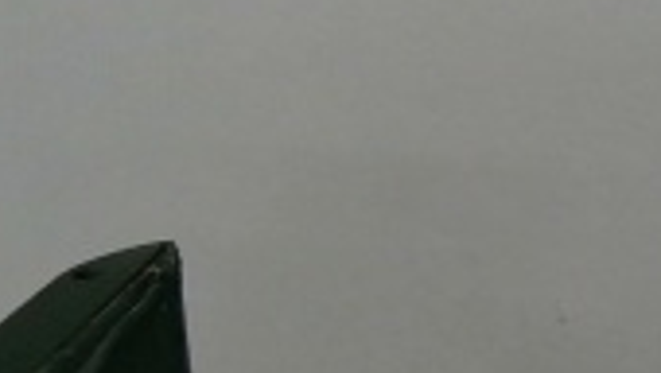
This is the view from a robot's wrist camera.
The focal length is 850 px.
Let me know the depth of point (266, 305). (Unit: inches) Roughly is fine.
7
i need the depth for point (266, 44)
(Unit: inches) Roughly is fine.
9
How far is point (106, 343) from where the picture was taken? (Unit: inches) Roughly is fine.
3
